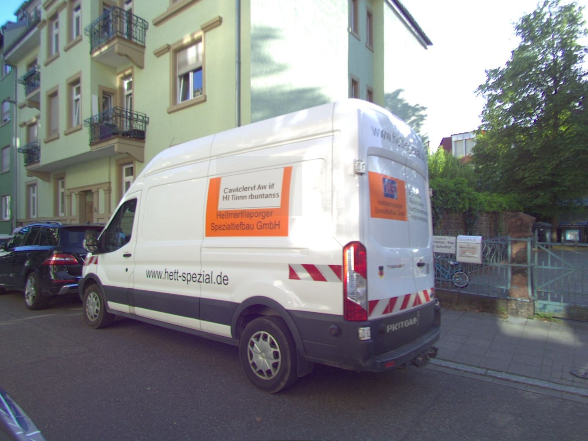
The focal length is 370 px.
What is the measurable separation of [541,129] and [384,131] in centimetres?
2196

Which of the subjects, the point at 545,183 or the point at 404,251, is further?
the point at 545,183

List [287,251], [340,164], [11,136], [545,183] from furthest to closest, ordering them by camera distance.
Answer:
[11,136] > [545,183] > [287,251] > [340,164]

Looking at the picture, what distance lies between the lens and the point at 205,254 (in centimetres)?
404

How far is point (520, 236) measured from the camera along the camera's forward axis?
19.2 ft

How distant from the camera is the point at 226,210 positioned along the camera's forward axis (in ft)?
12.8

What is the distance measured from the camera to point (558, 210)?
65.2ft

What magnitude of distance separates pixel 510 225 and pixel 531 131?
845 inches

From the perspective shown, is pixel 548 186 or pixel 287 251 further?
pixel 548 186

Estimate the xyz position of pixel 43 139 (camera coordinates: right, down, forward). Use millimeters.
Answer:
(-11163, -3492, 16328)

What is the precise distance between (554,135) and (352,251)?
22.2 meters

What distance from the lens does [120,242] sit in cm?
575

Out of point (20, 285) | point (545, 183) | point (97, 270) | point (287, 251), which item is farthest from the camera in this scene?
point (545, 183)

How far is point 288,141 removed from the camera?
11.6ft

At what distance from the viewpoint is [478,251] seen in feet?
20.4

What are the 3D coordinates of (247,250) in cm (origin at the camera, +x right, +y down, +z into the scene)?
(-47, 29, 367)

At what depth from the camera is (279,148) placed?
11.7ft

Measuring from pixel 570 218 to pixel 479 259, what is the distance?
2357cm

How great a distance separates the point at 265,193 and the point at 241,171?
0.44m

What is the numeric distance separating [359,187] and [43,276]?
22.0 ft

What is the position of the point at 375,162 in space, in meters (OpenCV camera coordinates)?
(0.70, -0.48, 3.14)

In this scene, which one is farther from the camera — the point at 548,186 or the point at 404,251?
the point at 548,186

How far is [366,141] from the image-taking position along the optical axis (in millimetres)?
3130
